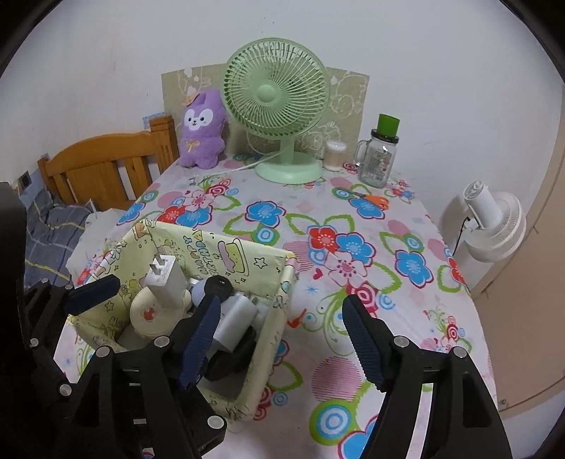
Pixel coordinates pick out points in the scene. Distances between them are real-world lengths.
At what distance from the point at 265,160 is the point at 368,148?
0.852ft

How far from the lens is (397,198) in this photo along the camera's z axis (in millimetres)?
483

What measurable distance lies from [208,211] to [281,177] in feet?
0.624

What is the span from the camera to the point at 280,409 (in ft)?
0.582

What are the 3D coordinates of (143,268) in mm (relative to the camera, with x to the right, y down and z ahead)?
(-177, 35, 240)

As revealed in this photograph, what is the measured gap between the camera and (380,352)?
68mm

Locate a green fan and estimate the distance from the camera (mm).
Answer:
(277, 95), 323 mm

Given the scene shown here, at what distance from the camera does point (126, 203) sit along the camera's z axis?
73.9cm

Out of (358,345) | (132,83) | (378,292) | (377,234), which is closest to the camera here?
(358,345)

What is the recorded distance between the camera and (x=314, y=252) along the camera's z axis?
1.102ft

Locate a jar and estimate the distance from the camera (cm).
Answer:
(380, 159), 46.0 cm

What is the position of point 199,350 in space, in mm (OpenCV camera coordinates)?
(-35, 46, 80)

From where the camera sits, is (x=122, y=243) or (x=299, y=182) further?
(x=299, y=182)

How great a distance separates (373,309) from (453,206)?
737 mm

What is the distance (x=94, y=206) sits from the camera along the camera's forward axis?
73.4 cm

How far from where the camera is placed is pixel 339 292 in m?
0.287

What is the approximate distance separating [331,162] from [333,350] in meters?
0.477

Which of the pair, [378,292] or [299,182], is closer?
[378,292]

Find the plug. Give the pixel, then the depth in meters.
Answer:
[164, 279], 0.189 meters

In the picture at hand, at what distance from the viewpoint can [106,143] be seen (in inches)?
21.23
